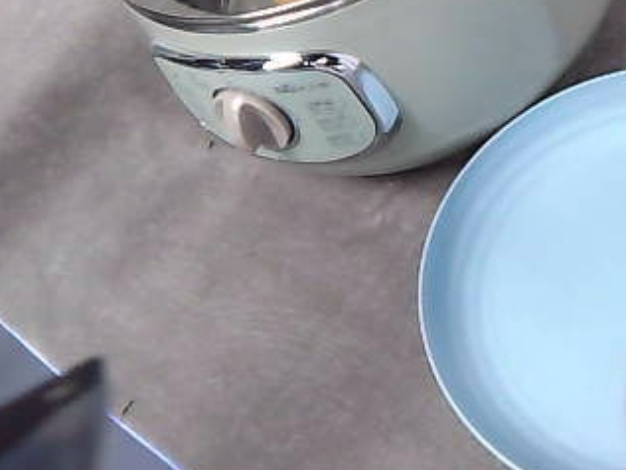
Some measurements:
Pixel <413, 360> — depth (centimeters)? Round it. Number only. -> 41
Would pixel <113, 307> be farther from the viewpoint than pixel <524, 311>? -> Yes
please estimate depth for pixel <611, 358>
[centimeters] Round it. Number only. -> 36
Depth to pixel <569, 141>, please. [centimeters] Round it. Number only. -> 41
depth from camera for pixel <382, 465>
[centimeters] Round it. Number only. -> 39
